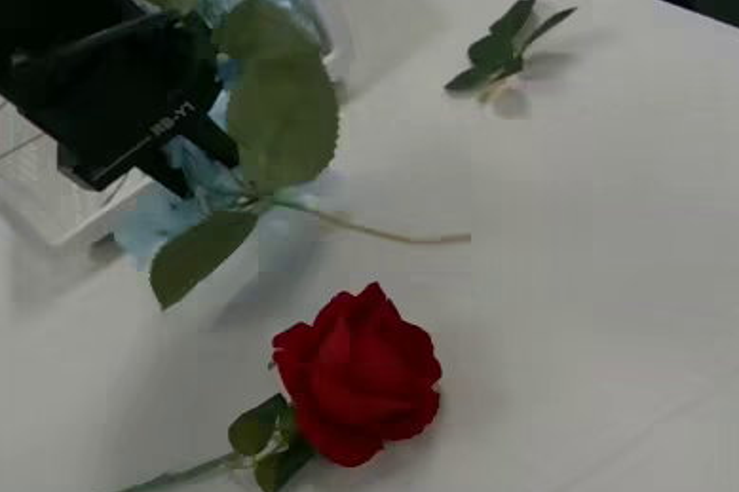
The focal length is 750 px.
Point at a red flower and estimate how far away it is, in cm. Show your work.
Location: (361, 375)
Endpoints: (294, 407), (428, 338)
Span in pixels = √((428 − 294)² + (407 − 338)²) = 151 px
Physical span ≈ 8.6 cm
Depth = focal length × physical span ÷ span in pixels = 750 × 8.6 ÷ 151 = 42.7 cm
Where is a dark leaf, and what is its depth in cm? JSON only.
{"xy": [272, 473], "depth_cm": 44.1}
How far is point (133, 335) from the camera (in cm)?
61.9
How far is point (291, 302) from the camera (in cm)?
54.7
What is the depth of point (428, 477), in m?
0.399
